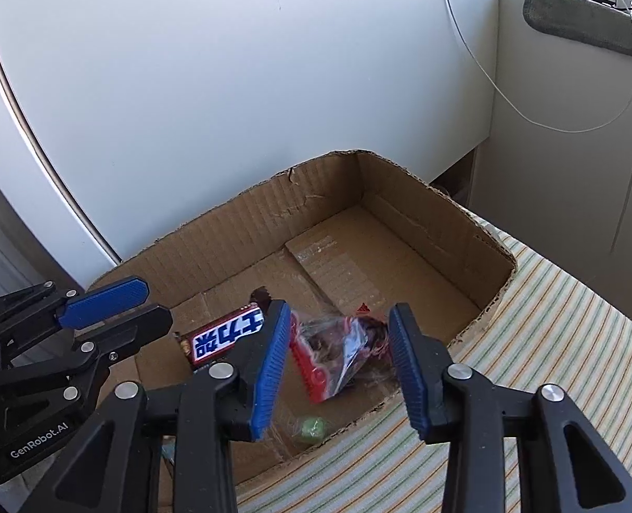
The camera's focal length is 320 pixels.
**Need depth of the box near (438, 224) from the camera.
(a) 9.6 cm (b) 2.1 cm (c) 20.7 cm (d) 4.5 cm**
c

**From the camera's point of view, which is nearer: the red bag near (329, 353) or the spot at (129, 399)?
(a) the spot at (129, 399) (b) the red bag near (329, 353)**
a

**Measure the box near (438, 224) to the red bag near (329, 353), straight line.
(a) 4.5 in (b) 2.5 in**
a

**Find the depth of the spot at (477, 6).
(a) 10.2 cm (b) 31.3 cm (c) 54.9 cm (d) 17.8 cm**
b

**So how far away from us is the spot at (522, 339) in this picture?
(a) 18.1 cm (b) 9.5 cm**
a

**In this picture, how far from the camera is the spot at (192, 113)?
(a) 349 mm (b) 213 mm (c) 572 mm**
b

